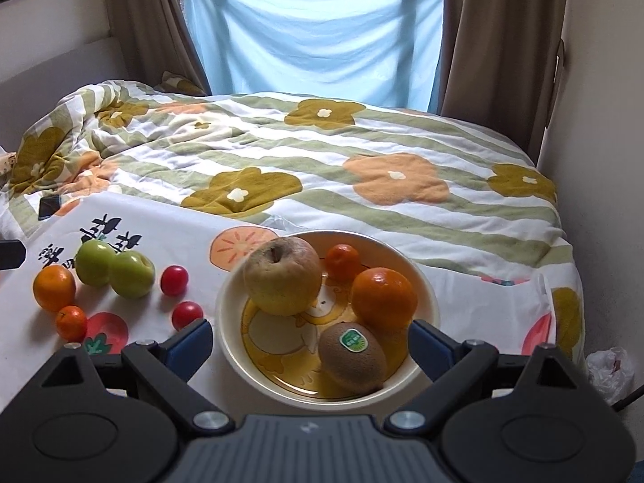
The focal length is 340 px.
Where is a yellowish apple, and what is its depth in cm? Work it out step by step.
Position in the image: (283, 276)
Endpoints: (247, 291), (320, 263)
Size in the image = sqrt((320 - 247)**2 + (291 - 263)**2) = 78 px
True size ~ 7.0 cm
Distance = focal length * true size / size in the image = 340 * 7.0 / 78 = 30.5 cm
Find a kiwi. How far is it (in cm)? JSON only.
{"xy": [351, 358], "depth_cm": 24.6}
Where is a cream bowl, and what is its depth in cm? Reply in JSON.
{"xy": [425, 283], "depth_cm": 30.9}
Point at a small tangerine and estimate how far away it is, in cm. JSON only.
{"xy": [71, 323], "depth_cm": 28.3}
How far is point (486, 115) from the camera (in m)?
1.23
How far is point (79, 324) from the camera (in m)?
0.29
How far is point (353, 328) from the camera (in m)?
0.27
